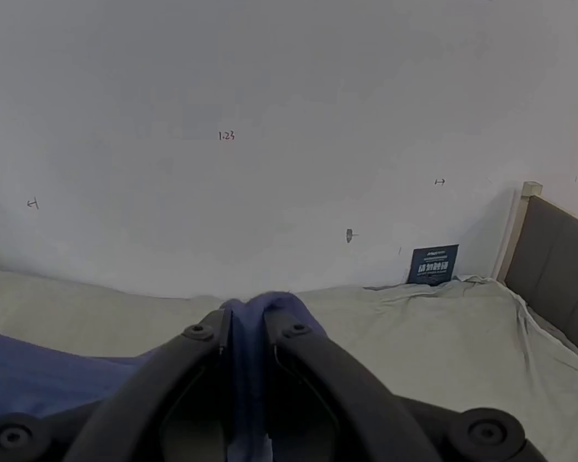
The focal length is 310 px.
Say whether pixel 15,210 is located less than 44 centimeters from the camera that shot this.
no
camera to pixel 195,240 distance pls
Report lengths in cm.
84 centimeters
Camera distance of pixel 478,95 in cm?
74 centimeters
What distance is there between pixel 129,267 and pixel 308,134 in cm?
64 centimeters
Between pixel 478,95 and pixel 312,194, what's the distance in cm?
57 centimeters
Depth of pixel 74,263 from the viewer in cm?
84 centimeters
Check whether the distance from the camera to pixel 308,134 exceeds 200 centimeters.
no
